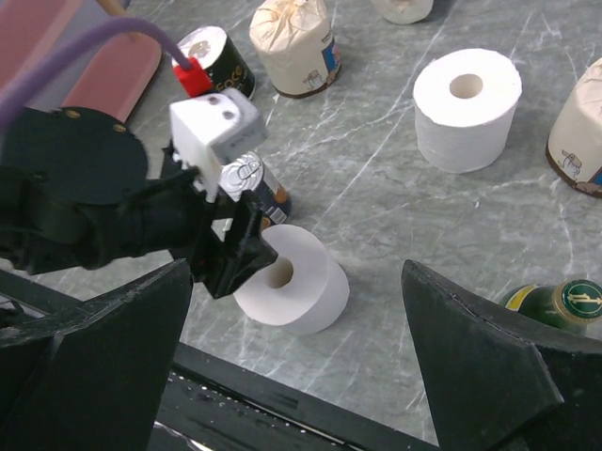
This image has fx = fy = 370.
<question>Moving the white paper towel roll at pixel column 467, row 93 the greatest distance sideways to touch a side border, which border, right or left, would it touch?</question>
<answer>left</answer>
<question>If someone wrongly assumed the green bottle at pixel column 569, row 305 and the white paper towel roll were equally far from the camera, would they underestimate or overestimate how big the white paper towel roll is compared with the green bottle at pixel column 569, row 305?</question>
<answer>underestimate</answer>
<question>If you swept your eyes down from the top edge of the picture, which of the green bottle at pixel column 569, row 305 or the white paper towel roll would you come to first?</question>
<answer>the white paper towel roll</answer>
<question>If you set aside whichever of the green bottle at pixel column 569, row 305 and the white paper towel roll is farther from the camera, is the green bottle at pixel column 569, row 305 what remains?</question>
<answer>yes</answer>
